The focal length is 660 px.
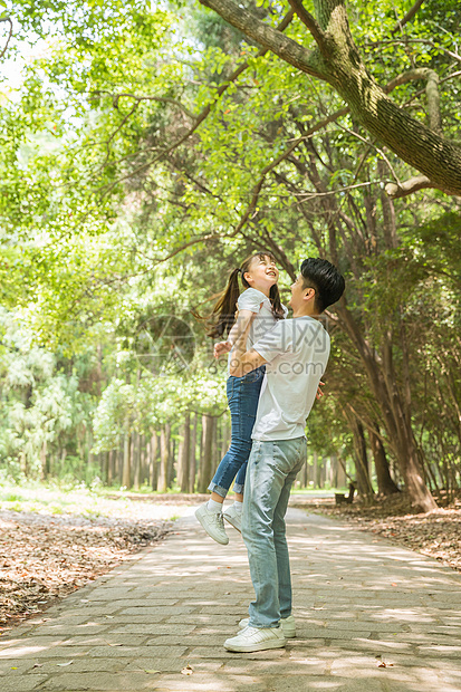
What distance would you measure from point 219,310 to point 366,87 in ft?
8.16

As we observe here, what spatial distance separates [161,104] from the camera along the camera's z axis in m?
14.0

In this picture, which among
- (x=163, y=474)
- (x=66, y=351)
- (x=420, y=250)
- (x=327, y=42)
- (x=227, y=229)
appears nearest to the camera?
(x=327, y=42)

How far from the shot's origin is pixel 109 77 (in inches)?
451

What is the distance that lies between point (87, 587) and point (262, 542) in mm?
2944

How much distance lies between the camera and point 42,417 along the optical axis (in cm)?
2939

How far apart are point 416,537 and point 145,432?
23.4 meters

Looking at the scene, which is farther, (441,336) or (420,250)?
(441,336)

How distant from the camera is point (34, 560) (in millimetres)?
7176

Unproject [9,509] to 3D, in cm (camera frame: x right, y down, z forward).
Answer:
(-427, 316, 1286)

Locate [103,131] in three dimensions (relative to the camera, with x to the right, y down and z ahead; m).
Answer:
(-2.47, -4.17, 12.90)

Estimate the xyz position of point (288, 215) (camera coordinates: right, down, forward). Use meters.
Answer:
(1.38, -3.08, 15.76)

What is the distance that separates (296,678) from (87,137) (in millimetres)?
11508

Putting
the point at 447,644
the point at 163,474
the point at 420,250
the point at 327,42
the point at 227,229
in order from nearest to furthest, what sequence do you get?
the point at 447,644 < the point at 327,42 < the point at 420,250 < the point at 227,229 < the point at 163,474

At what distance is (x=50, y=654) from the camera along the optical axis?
3590mm

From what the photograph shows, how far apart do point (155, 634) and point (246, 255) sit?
12.6 m

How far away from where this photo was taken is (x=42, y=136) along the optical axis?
111ft

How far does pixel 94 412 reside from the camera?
32219 mm

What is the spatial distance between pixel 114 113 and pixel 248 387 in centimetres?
990

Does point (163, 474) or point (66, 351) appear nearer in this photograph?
point (66, 351)

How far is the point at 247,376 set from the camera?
4082 millimetres

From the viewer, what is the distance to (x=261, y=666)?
10.8 ft
